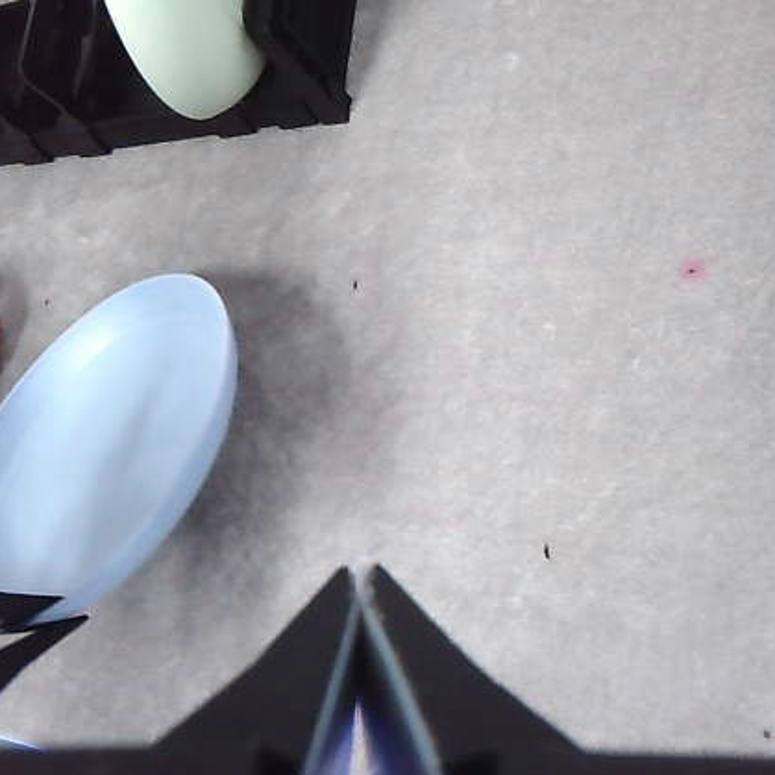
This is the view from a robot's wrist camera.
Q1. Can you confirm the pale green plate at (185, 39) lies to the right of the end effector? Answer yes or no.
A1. No

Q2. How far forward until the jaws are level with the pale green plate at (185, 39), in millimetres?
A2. 270 millimetres

